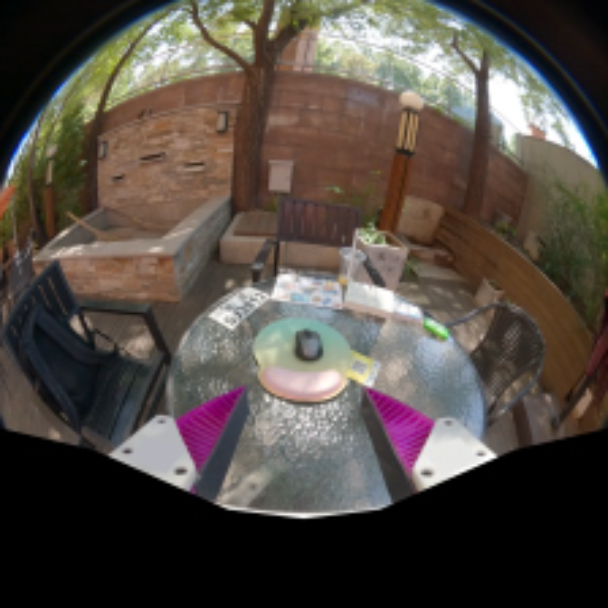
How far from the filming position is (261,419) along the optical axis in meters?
0.392

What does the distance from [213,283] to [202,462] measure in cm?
211.2

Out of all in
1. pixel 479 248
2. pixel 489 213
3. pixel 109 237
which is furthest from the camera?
pixel 489 213

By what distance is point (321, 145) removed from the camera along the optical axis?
2.802 m

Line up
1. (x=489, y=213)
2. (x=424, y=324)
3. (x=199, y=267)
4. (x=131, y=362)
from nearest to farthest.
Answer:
(x=424, y=324) → (x=131, y=362) → (x=199, y=267) → (x=489, y=213)

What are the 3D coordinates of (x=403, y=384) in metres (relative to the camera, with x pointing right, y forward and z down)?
(0.226, 0.489, 0.185)

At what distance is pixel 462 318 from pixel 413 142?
183.5cm

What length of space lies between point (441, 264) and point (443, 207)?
1.001 meters

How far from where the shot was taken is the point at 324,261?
8.133 ft

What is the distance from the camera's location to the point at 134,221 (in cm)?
293.7

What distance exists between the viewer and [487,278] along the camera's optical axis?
236.8cm

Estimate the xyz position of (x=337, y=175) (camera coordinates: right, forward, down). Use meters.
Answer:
(0.488, 3.083, -1.866)

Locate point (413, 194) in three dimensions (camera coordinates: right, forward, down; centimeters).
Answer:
(175.1, 321.9, -174.6)

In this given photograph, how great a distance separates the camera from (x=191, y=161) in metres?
2.569

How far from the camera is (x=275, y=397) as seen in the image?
0.433 m

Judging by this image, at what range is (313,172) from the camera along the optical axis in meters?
3.055

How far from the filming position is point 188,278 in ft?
6.097

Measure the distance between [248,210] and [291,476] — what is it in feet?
10.832

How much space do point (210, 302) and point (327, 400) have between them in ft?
5.193

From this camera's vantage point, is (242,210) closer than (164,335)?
No

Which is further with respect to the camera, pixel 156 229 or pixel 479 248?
pixel 156 229

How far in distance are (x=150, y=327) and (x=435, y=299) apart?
251.8cm

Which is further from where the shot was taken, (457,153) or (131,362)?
(457,153)
